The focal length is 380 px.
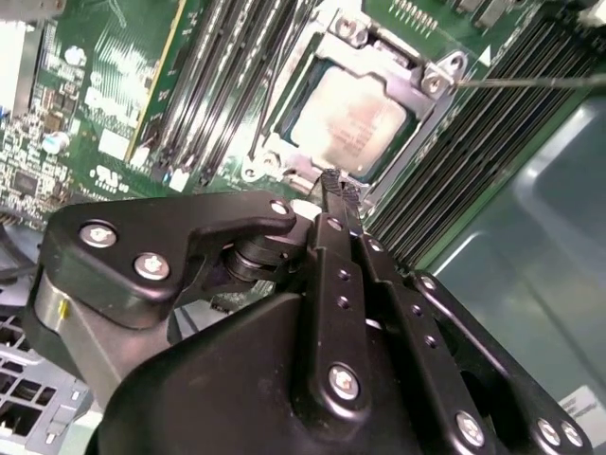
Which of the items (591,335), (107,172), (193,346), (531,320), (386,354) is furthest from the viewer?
(107,172)

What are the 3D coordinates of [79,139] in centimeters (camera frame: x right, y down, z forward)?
(-11.2, -4.3, 18.7)

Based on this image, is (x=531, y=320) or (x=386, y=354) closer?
(x=386, y=354)

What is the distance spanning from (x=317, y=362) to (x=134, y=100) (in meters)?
0.16

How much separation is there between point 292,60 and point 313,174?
0.177 ft

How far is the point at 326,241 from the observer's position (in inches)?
4.26

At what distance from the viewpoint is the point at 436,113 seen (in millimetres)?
177

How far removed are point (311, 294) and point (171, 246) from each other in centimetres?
3.2

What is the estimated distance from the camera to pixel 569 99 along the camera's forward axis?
17.2 centimetres

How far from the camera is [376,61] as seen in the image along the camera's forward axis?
15.9 cm

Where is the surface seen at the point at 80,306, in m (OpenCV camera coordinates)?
(-0.041, 0.015, 0.068)

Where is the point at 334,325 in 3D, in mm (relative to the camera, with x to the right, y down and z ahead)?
(7, 20, 75)

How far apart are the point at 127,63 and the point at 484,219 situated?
7.60 inches

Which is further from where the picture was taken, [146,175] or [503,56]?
[146,175]

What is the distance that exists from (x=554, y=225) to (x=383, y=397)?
0.444 feet

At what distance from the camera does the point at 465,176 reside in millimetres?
193

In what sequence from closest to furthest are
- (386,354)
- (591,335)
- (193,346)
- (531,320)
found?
(193,346) < (386,354) < (591,335) < (531,320)

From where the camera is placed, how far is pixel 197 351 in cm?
6.3

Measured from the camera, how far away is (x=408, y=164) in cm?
19.0

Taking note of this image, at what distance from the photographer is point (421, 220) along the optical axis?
0.678ft

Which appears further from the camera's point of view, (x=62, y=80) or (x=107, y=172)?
(x=107, y=172)

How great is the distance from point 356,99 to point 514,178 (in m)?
0.10

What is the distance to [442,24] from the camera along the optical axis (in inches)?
6.22
